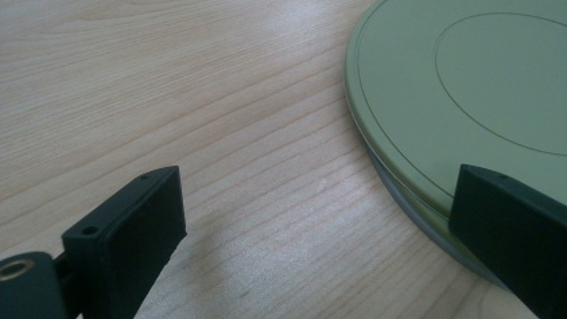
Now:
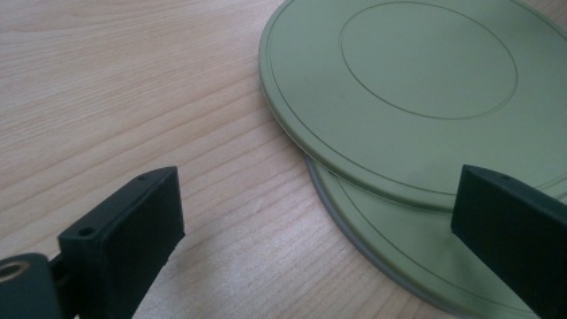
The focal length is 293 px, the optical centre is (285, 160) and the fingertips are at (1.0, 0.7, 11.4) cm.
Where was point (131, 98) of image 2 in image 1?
[192, 82]
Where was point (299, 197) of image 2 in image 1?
[361, 178]
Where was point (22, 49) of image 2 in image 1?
[88, 36]
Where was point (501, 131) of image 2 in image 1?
out of view
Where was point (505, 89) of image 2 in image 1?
out of view
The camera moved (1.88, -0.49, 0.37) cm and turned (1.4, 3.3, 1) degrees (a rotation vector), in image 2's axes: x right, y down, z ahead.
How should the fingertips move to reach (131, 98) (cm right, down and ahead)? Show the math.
Same point in image 1: (192, 82)
Lens distortion: small
Without the rotation = (192, 82) rotated by (-1.4, -3.3, -1) degrees = (172, 90)
Disparity in x = 172 - 131 = 41 px
Pixels from centre = 172 - 285 = -113 px
Depth = (focal length × move right - pixels from centre × move ahead) / disparity = (293 × 1.88 - (-113) × 0.37) / 41 = (550.84 - (-41.81)) / 41 = 592.65 / 41 = 14.5 cm
Right of the camera = (x - centre x) × depth / focal length = (131 - 285) × 14.5 / 293 = -7.6 cm
Down from the camera = (y - centre y) × depth / focal length = (98 - 160) × 14.5 / 293 = -3.1 cm
From the fingertips = (right, down, depth) - fingertips = (-7.6, -3.1, 14.5) - (1.0, 0.7, 11.4) = (-8.6, -3.8, 3.1) cm
Between the fingers? no
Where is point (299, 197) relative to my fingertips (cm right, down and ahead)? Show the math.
Same point in image 1: (361, 178)
Lens distortion: small
Without the rotation = (361, 178) rotated by (-1.4, -3.3, -1) degrees = (344, 184)
Disparity in x = 344 - 299 = 45 px
Pixels from centre = 344 - 285 = 59 px
Depth = (focal length × move right - pixels from centre × move ahead) / disparity = (293 × 1.88 - 59 × 0.37) / 45 = (550.84 - 21.83) / 45 = 529.01 / 45 = 11.8 cm
Right of the camera = (x - centre x) × depth / focal length = (299 - 285) × 11.8 / 293 = 0.6 cm
Down from the camera = (y - centre y) × depth / focal length = (197 - 160) × 11.8 / 293 = 1.5 cm
From the fingertips = (right, down, depth) - fingertips = (0.6, 1.5, 11.8) - (1.0, 0.7, 11.4) = (-0.4, 0.8, 0.4) cm
Between the fingers? yes
